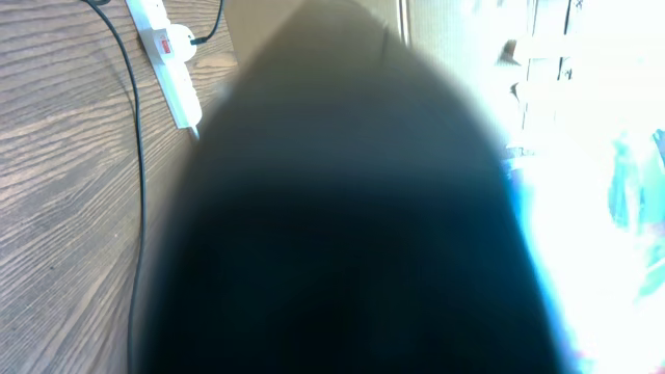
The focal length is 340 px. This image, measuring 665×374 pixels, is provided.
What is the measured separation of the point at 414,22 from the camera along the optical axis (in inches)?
32.94

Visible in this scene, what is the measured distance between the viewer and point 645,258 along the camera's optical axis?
1160 millimetres

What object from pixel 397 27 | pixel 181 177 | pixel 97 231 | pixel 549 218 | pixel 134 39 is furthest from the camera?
pixel 549 218

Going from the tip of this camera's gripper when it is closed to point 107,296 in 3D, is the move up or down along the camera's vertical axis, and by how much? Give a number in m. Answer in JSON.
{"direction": "down", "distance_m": 0.084}

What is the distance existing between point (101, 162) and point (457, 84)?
0.842 m

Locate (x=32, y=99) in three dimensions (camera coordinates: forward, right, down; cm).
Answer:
(30.9, -27.8, -8.2)

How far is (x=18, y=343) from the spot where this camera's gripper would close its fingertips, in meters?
0.322

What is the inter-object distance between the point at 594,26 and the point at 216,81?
0.924 meters

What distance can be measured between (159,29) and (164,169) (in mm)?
197

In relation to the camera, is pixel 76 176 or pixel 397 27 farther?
pixel 397 27

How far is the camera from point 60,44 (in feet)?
1.139

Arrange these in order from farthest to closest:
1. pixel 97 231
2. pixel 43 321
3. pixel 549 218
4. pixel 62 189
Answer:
pixel 549 218 > pixel 97 231 > pixel 62 189 > pixel 43 321

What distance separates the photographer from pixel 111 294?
0.369m

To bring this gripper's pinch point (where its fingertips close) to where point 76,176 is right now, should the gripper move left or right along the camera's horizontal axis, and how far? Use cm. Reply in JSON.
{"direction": "left", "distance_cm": 26.4}

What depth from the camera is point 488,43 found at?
0.856 meters

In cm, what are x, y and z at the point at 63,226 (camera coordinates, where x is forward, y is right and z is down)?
(32.2, -26.0, 3.8)

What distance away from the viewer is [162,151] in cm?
49.9

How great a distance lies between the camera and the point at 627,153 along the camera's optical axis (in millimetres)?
990

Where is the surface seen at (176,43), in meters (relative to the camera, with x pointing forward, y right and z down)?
(0.478, -0.224, -0.206)

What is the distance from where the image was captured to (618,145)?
3.209ft

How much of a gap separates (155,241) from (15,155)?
197 millimetres

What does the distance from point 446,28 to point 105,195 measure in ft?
2.697

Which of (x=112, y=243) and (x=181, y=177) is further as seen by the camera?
(x=181, y=177)

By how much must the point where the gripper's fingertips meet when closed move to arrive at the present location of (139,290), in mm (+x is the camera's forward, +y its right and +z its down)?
(315, -236, 92)

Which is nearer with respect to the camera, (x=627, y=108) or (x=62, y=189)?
(x=62, y=189)

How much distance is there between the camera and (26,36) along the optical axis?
31.2 cm

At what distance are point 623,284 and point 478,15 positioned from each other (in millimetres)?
1116
